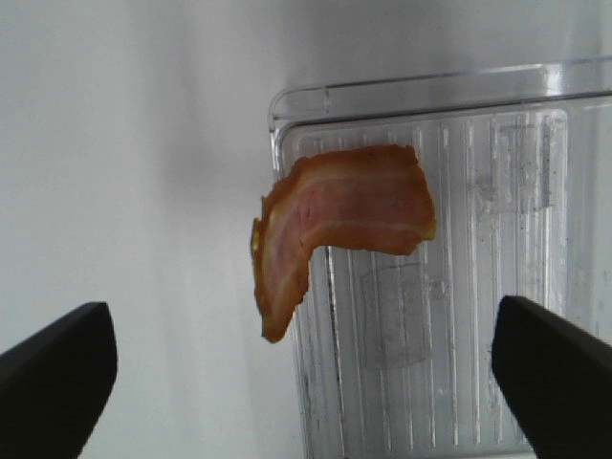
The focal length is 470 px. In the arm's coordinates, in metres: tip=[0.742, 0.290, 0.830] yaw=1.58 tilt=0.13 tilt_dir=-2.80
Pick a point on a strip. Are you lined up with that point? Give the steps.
Strip: at (358, 200)
Where the gripper would land: (307, 262)
Error right in the picture ≈ 0.021 m
Error up in the picture ≈ 0.013 m
Picture right, in the arm's axes = (cos(yaw), sin(yaw)) = (cos(1.58), sin(1.58)) = (-0.009, 1.000)
Picture up, in the arm's axes = (-sin(yaw), cos(yaw)) = (-1.000, -0.009)
Move = error right × picture right + error up × picture up = 0.021 × (-0.009, 1.000) + 0.013 × (-1.000, -0.009) = (-0.013, 0.021) m
New position = tip + move = (0.742, 0.290) + (-0.013, 0.021) = (0.729, 0.311) m
Length of the move = √((-0.013)² + 0.021²) = 0.025 m
Lined up (within 0.02 m)? 0.025 ≥ 0.02, so no
